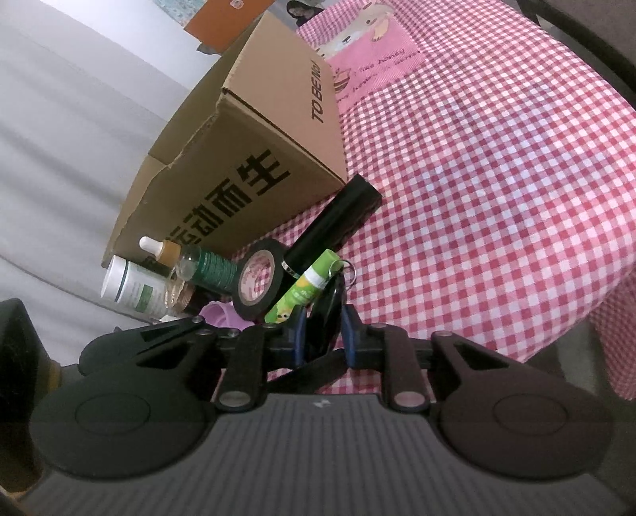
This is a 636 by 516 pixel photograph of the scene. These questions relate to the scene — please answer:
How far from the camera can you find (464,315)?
0.394ft

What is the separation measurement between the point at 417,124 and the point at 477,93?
1.97 inches

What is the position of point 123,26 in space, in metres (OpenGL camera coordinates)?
(-1.120, 1.230, -1.034)

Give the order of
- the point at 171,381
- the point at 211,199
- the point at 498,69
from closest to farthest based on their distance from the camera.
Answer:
the point at 171,381 < the point at 498,69 < the point at 211,199

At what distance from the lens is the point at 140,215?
0.222 m

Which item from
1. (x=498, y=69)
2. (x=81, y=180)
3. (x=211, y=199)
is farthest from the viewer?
(x=81, y=180)

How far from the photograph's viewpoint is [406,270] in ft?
0.499

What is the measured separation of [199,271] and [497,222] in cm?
21.7

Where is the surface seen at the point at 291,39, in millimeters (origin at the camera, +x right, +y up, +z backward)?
(-35, 226, -269)

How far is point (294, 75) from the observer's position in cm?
23.0

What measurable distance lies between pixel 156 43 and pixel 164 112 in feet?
1.474

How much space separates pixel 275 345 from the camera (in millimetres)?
94

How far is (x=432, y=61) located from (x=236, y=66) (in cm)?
15.7

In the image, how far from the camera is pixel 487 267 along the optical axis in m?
0.121

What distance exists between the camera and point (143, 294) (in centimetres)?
28.4

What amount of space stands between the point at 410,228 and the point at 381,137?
0.087 meters

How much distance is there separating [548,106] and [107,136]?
5.430ft

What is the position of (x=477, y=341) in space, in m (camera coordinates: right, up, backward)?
(0.067, -0.042, -0.112)

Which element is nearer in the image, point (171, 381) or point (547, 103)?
point (171, 381)

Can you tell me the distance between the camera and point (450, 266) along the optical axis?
0.135m

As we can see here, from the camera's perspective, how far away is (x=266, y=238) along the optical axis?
0.774 ft

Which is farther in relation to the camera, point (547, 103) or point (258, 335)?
point (547, 103)

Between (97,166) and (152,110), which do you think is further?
(152,110)
